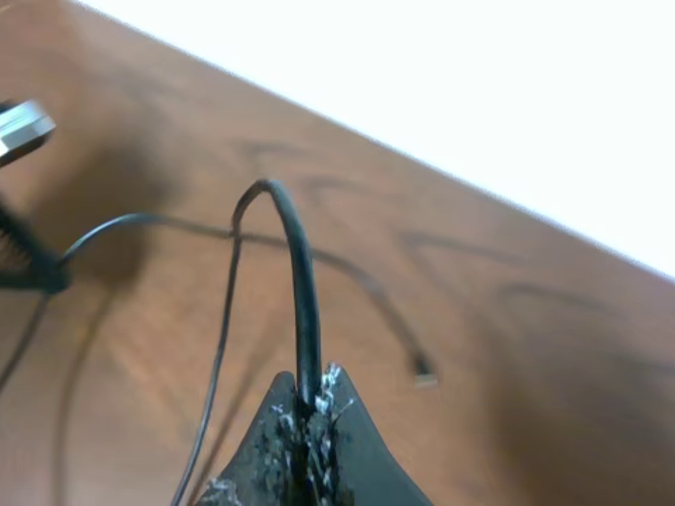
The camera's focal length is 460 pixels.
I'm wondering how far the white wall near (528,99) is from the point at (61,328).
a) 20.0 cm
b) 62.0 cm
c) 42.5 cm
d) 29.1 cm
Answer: c
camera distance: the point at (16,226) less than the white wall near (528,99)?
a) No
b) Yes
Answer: b
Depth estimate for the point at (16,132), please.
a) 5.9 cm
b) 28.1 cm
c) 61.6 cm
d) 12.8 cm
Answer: b
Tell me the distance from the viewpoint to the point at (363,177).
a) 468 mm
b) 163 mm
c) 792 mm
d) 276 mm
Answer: a
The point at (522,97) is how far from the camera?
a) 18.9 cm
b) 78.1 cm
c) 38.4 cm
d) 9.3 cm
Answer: c
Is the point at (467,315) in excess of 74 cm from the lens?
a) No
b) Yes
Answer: a
